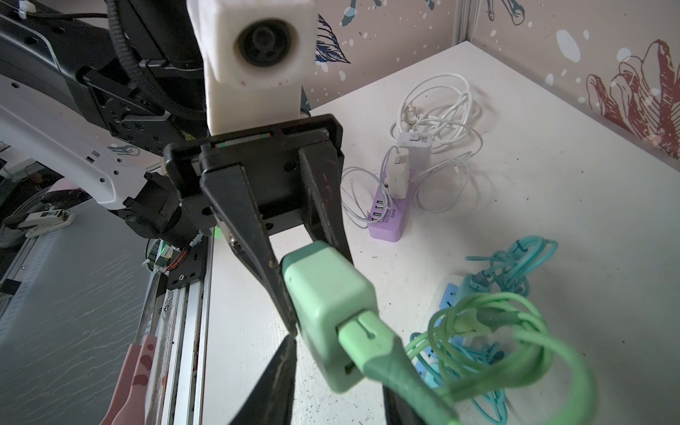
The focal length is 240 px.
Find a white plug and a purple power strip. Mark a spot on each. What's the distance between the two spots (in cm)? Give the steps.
White plug: at (397, 163), depth ≈ 33.6 cm
Purple power strip: at (386, 227), depth ≈ 35.5 cm
Gap in the image plane ≈ 8.7 cm
Depth gap = 35.5 - 33.6 = 1.9 cm
Distance = sqrt(gap in the image plane^2 + depth gap^2) = sqrt(8.7^2 + 1.9^2) = 8.9 cm
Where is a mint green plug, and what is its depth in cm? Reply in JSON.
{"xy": [331, 293], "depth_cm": 8.2}
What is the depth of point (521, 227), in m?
0.334
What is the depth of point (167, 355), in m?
0.372
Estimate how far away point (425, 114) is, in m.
0.476
